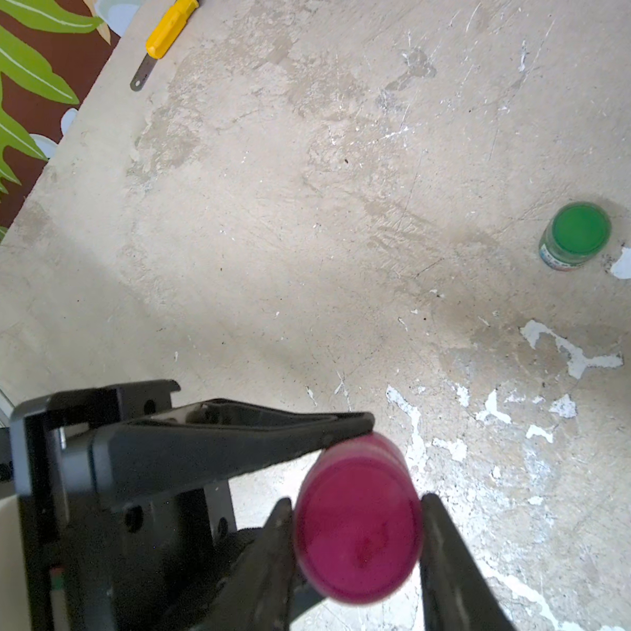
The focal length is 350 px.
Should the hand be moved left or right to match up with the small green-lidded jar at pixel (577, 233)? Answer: right
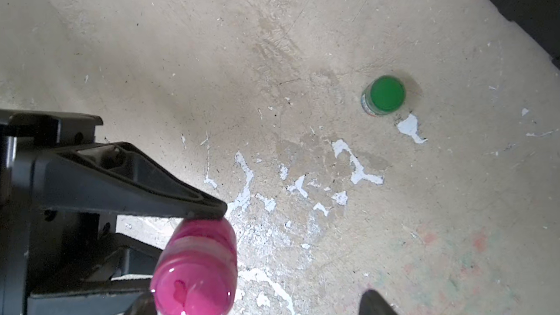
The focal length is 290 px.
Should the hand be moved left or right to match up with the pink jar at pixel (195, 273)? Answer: left
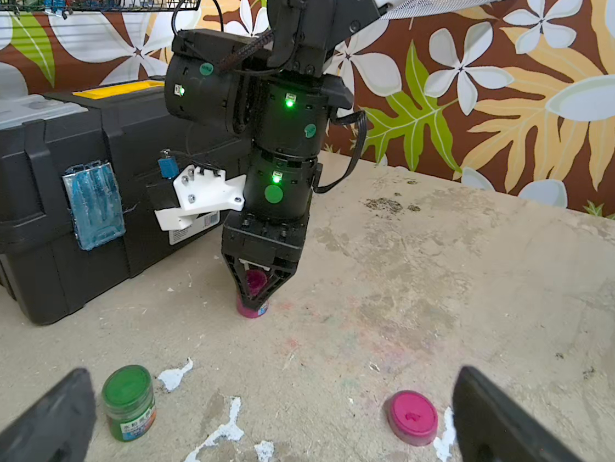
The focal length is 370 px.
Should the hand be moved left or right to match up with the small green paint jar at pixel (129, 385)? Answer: left
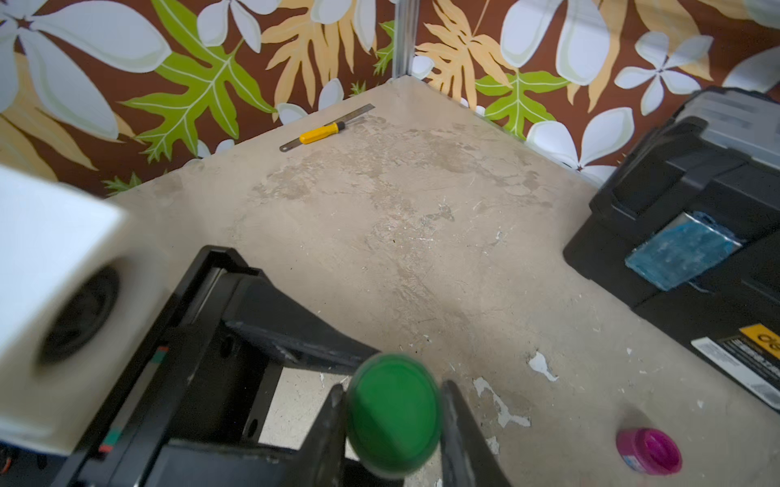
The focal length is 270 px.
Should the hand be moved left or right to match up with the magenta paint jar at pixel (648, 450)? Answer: right
